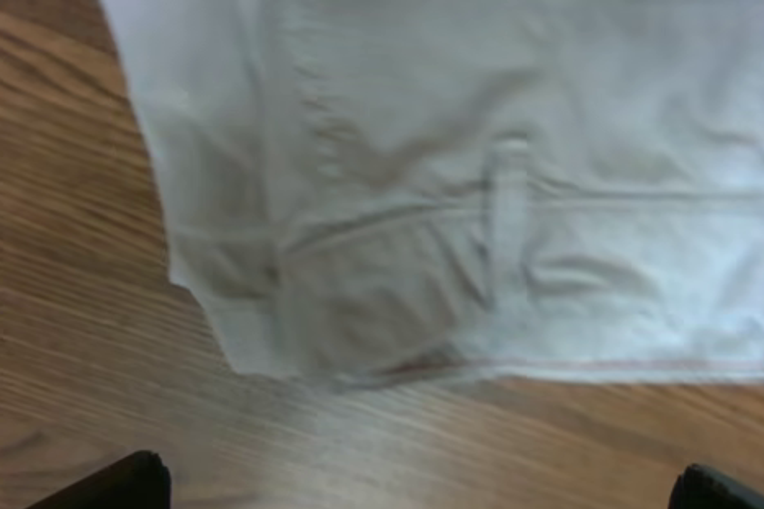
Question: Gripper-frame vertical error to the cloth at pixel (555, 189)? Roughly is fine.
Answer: Shift 2 cm up.

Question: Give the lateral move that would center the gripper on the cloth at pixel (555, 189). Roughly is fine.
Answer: I'd say 5 cm right.

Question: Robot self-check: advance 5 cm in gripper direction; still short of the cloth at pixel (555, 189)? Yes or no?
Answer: yes

